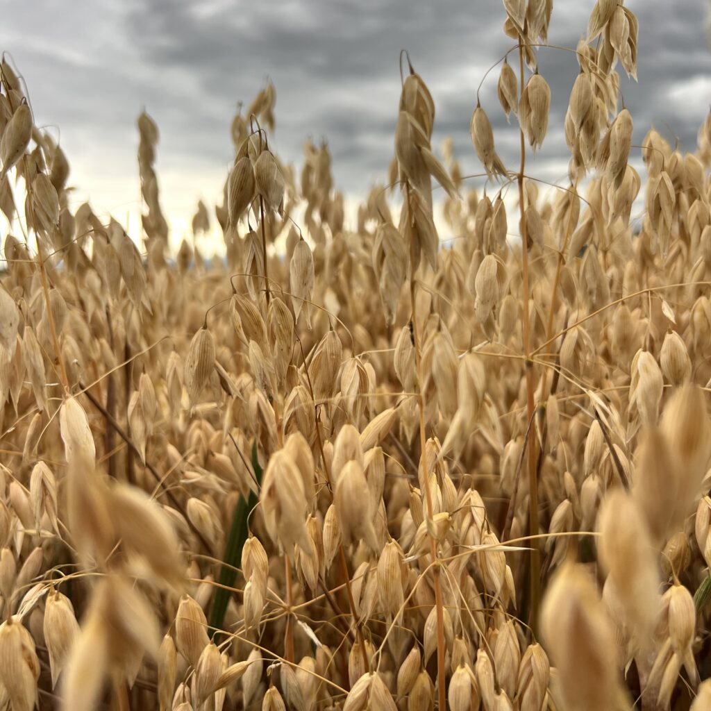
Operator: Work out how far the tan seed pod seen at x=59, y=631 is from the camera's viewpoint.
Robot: 0.23 m
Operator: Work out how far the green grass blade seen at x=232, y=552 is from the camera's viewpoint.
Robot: 0.30 m
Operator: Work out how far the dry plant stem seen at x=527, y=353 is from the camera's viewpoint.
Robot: 0.27 m
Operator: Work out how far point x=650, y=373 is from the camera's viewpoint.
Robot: 0.25 m
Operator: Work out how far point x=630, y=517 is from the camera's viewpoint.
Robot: 0.17 m
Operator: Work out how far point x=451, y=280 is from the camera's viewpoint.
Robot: 0.39 m
